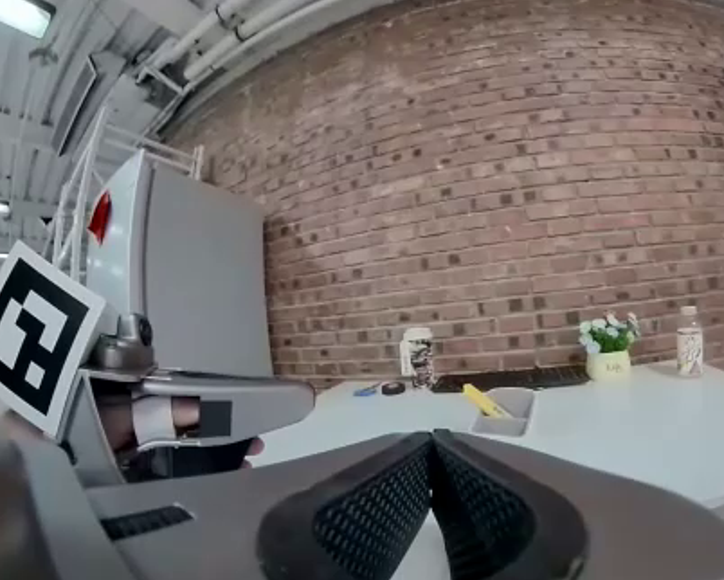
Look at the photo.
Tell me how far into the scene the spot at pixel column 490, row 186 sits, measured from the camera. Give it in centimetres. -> 78.5cm.
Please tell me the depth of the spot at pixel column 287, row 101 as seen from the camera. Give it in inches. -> 48.9in.
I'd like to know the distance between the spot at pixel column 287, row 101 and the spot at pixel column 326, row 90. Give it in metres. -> 0.240m.
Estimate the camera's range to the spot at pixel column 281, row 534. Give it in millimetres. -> 47mm.
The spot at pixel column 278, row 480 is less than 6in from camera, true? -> Yes.
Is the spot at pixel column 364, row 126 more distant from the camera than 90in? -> No.
